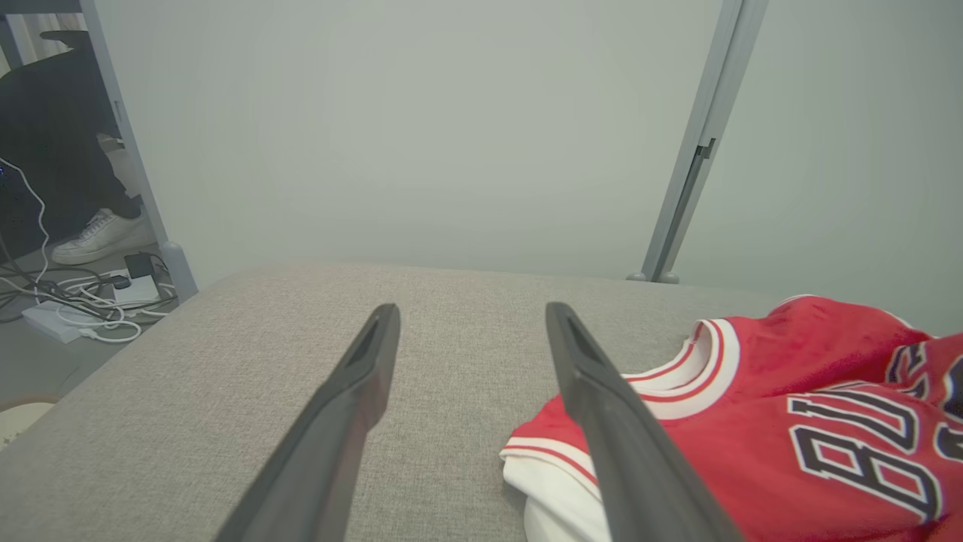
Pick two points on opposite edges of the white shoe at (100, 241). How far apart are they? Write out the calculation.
Actual span ≈ 13.8 cm
Opposite edges: (93, 216), (105, 256)
Span in pixels = √((105 − 93)² + (256 − 216)²) = 42 px
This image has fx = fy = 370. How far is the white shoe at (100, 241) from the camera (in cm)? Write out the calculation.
Distance from the camera = focal length × actual span / span in pixels = 370 × 13.8 / 42 = 121.6 cm
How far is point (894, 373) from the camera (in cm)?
22.2
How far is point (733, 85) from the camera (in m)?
0.58
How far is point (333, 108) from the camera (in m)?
0.61
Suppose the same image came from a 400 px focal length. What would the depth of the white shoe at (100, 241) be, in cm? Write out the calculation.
Distance from the camera = focal length × actual span / span in pixels = 400 × 13.8 / 42 = 131.4 cm
